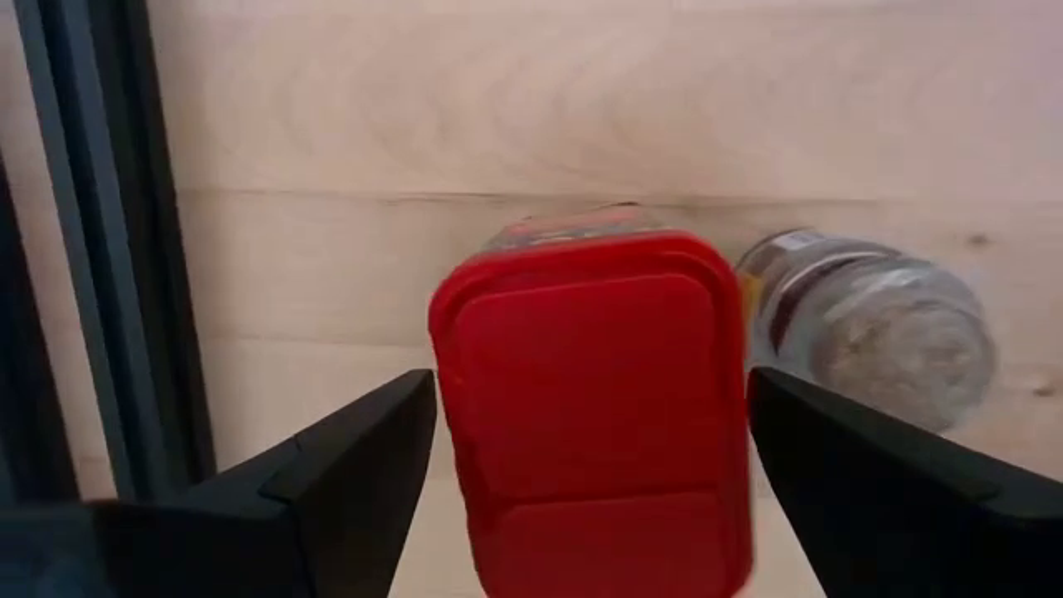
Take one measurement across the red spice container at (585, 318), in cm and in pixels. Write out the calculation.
Actual size ≈ 4.3 cm
Opposite edges: (445, 409), (742, 398)
Size in pixels = √((742 - 445)² + (409 - 398)²) = 297 px
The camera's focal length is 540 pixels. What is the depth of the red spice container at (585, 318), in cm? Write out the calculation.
Depth = focal length × actual size / size in pixels = 540 × 4.3 / 297 = 7.8 cm
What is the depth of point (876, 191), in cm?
14.3
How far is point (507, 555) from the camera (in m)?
0.09
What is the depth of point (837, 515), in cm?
7.7
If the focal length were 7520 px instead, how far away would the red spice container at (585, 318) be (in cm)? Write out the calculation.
Depth = focal length × actual size / size in pixels = 7520 × 4.3 / 297 = 108.9 cm
